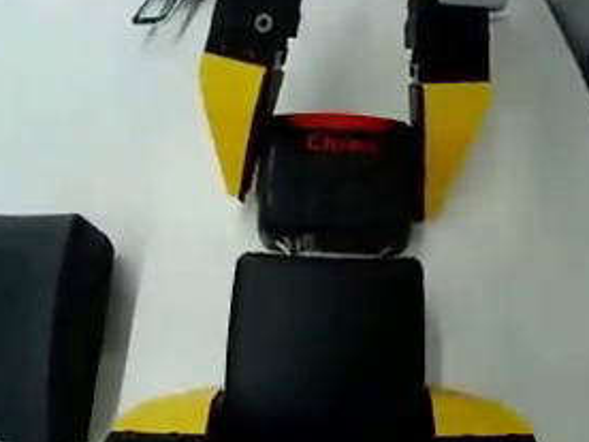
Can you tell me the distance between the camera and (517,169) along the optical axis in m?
0.164

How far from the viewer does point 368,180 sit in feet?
0.458

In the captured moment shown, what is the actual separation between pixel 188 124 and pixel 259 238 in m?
0.061

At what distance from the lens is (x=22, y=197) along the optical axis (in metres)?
0.169

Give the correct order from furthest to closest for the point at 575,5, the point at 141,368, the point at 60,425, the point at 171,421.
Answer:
the point at 575,5 → the point at 141,368 → the point at 60,425 → the point at 171,421

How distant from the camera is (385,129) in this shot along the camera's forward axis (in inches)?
5.62

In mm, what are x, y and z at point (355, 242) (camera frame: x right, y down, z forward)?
(19, 7, 140)

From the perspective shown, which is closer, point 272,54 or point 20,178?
point 272,54

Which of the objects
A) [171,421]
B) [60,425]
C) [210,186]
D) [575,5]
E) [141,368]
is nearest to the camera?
[171,421]

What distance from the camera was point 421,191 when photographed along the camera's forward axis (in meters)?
0.144

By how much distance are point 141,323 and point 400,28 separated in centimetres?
17.6

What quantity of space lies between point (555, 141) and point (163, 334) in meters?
0.172

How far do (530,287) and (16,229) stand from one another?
0.576 ft

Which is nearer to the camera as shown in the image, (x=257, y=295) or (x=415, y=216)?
(x=257, y=295)

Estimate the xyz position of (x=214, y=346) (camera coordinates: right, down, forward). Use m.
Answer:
(-0.025, 0.040, 0.139)

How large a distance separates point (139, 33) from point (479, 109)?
0.175 m

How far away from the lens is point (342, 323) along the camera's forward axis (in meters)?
0.106

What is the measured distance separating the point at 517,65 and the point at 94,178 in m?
0.199

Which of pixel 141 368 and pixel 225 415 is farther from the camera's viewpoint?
pixel 141 368

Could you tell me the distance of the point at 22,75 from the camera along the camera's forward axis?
0.674 feet

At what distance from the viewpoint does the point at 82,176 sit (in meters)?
0.172

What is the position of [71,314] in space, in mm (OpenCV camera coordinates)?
(-68, 30, 125)

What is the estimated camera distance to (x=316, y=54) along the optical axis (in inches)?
7.80
